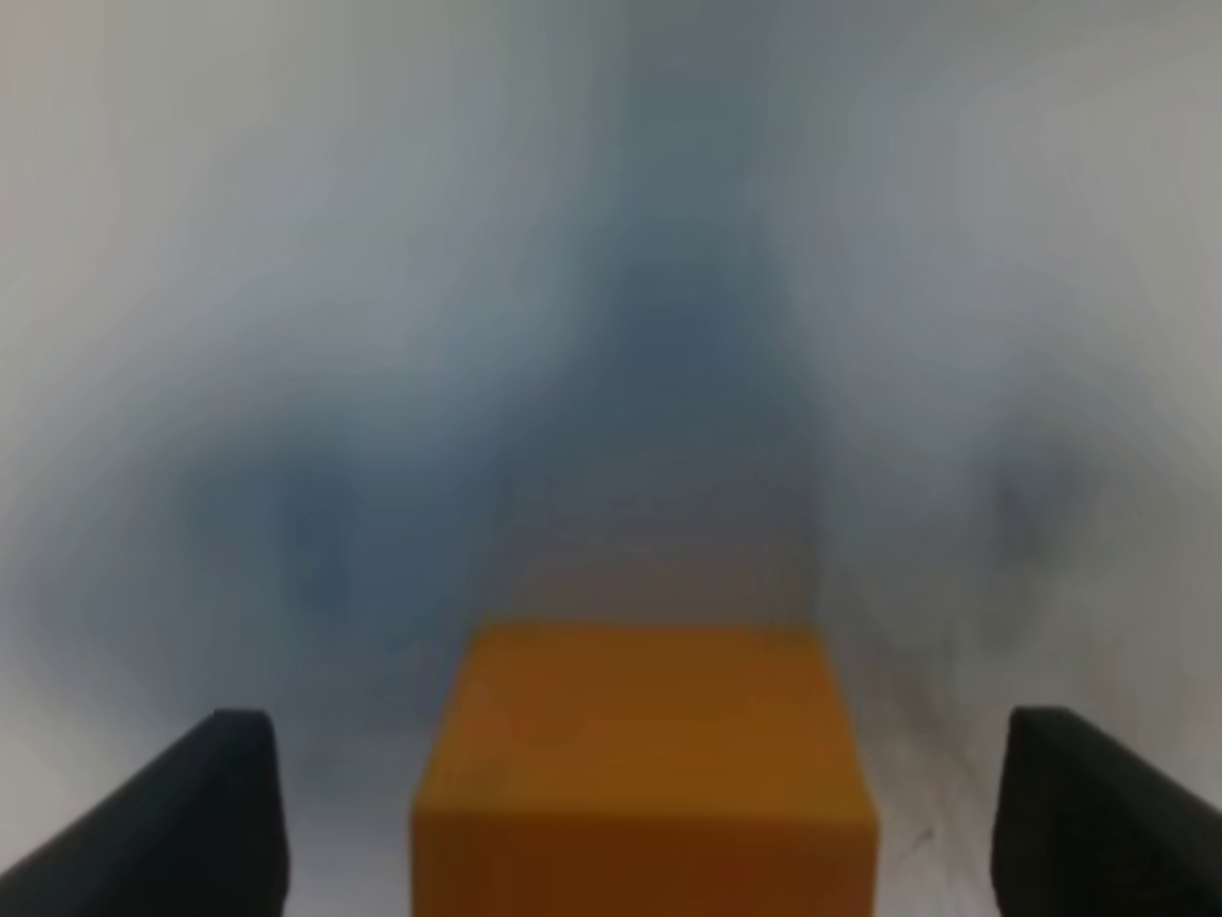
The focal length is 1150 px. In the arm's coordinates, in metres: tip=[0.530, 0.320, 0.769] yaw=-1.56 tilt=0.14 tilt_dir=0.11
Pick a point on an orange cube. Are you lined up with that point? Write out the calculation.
Orange cube: pixel (648, 767)
Spot straight below the gripper: (652, 748)
Offset right in the image ≈ -0.001 m
Offset up in the image ≈ 0.006 m
Image right, in the arm's axes = (cos(yaw), sin(yaw)) = (cos(-1.56), sin(-1.56)) = (0.011, -1.000)
Image up, in the arm's axes = (-sin(yaw), cos(yaw)) = (1.000, 0.011)
Move = offset right · image right + offset up · image up = -0.001 · (0.011, -1.000) + 0.006 · (1.000, 0.011) = (0.006, 0.001) m
Goal = tip + move = (0.530, 0.320) + (0.006, 0.001) = (0.536, 0.321) m
Distance to move = √(0.006² + 0.001²) = 0.006 m
Lined up (within 0.02 m)? 0.006 < 0.02, so yes
